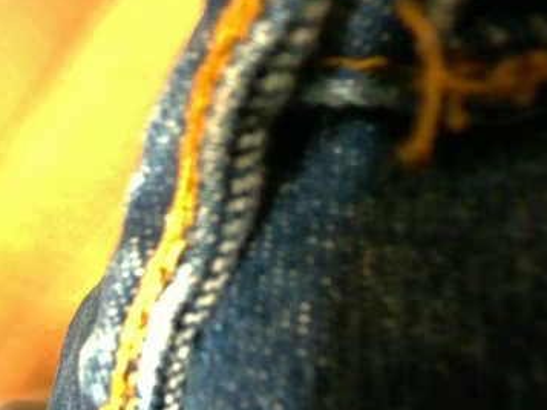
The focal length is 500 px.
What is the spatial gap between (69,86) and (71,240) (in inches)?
5.42

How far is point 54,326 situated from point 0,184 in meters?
0.15

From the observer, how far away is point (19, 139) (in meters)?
0.43

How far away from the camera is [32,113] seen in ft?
1.42

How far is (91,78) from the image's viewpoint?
1.358 ft

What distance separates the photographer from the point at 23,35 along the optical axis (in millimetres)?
383

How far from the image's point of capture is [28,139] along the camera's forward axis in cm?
43.2

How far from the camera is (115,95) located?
40.5cm

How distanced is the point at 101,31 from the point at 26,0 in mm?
67

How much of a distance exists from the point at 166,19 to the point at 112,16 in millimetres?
56

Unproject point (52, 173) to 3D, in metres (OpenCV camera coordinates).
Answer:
(-0.196, -0.029, 0.419)

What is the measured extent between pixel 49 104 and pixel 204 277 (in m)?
0.41

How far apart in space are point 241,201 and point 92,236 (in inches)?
14.09

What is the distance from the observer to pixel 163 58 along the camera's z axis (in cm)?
39.2

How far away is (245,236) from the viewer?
7.5 centimetres

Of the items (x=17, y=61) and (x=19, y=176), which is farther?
(x=19, y=176)

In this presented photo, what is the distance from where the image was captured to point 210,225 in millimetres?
74

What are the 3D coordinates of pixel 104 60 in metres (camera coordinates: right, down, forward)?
(-0.143, -0.124, 0.411)

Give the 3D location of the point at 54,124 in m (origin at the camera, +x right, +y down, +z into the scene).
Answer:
(-0.196, -0.073, 0.423)
